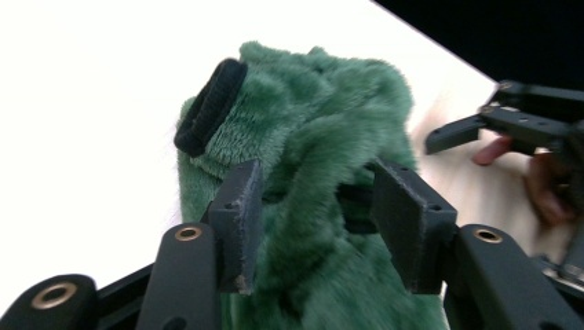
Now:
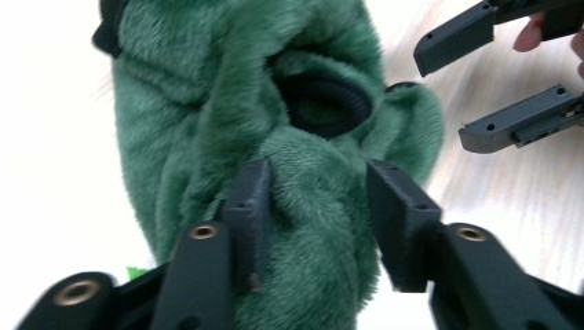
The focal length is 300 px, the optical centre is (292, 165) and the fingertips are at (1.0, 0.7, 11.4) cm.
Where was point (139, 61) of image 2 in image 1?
[218, 163]
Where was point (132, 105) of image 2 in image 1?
[202, 196]
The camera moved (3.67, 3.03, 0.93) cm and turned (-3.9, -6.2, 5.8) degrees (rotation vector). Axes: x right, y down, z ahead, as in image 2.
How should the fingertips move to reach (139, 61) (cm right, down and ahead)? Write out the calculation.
Same point in image 1: (218, 163)
Lens distortion: small
Corrected for the turn = (218, 163) rotated by (3.9, 6.2, -5.8) degrees = (251, 149)
Parallax in x = 251 - 139 = 112 px
Pixels from centre = 251 - 292 = -41 px
Depth = (focal length · move right - pixels from centre · move ahead) / parallax = (300 · 3.67 - (-41) · 0.93) / 112 = (1101 - (-38.13)) / 112 = 1139.13 / 112 = 10.2 cm
Right of the camera = (x - centre x) · depth / focal length = (139 - 292) · 10.2 / 300 = -5.2 cm
Down from the camera = (y - centre y) · depth / focal length = (61 - 165) · 10.2 / 300 = -3.5 cm
Offset = (right, down, depth) - fingertips = (-5.2, -3.5, 10.2) - (1.0, 0.7, 11.4) = (-6.2, -4.2, -1.2) cm
Between the fingers? no
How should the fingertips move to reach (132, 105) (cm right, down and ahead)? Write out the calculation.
Same point in image 1: (202, 196)
Lens distortion: small
Corrected for the turn = (202, 196) rotated by (3.9, 6.2, -5.8) degrees = (239, 182)
Parallax in x = 239 - 132 = 107 px
Pixels from centre = 239 - 292 = -53 px
Depth = (focal length · move right - pixels from centre · move ahead) / parallax = (300 · 3.67 - (-53) · 0.93) / 107 = (1101 - (-49.29)) / 107 = 1150.29 / 107 = 10.8 cm
Right of the camera = (x - centre x) · depth / focal length = (132 - 292) · 10.8 / 300 = -5.8 cm
Down from the camera = (y - centre y) · depth / focal length = (105 - 165) · 10.8 / 300 = -2.2 cm
Offset = (right, down, depth) - fingertips = (-5.8, -2.2, 10.8) - (1.0, 0.7, 11.4) = (-6.8, -2.9, -0.6) cm
Between the fingers? no
